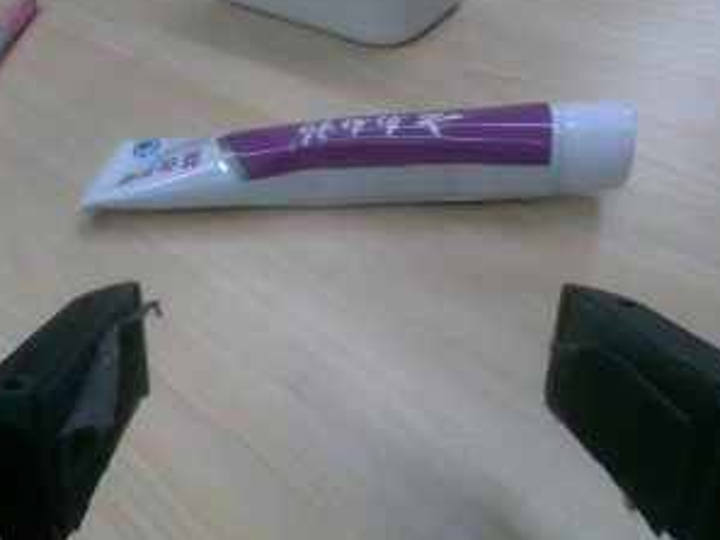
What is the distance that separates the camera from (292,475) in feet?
0.469

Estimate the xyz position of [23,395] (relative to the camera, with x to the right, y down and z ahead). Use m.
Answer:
(-0.040, 0.015, 0.058)

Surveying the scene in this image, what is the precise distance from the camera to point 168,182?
19.0 cm

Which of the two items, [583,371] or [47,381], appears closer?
[47,381]

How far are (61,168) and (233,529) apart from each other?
0.186 metres

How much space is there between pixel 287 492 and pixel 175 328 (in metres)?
0.068

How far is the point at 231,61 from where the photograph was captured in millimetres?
272

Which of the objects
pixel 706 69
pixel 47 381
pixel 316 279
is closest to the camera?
pixel 47 381

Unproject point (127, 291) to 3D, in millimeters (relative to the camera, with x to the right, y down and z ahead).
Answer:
(-41, 4, 89)

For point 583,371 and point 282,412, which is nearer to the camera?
point 583,371

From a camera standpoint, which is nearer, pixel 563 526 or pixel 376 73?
pixel 563 526

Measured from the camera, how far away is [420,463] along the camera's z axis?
143mm

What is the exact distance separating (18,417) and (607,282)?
0.164 meters

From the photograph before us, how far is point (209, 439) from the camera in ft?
0.493

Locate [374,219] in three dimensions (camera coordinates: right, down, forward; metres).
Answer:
(0.005, -0.019, 0.197)

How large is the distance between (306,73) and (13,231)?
15.3 centimetres

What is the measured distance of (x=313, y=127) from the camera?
18.2 cm

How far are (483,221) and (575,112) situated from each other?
1.75 inches

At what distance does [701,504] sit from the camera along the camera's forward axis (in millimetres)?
70

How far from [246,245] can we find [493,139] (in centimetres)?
9.3

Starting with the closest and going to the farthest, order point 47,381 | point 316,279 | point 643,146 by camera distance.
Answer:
point 47,381
point 316,279
point 643,146

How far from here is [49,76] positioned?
28.3 centimetres

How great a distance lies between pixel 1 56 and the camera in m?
0.303
